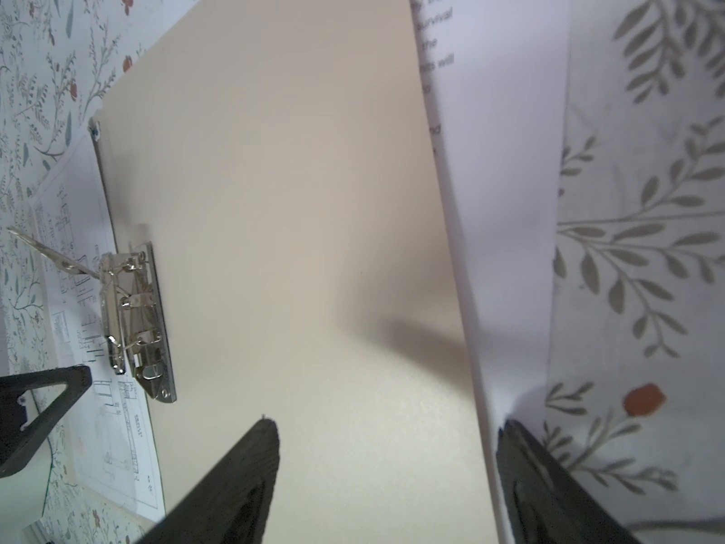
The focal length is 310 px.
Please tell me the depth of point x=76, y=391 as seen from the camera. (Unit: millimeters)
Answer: Approximately 242 millimeters.
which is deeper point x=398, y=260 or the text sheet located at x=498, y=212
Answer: Looks like point x=398, y=260.
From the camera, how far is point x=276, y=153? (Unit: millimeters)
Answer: 141 millimeters, roughly.
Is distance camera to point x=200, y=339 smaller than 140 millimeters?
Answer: No.
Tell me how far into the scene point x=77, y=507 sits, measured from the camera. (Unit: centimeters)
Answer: Roughly 39.1 centimeters.
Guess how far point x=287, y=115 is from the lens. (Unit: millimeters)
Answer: The depth is 134 millimeters.
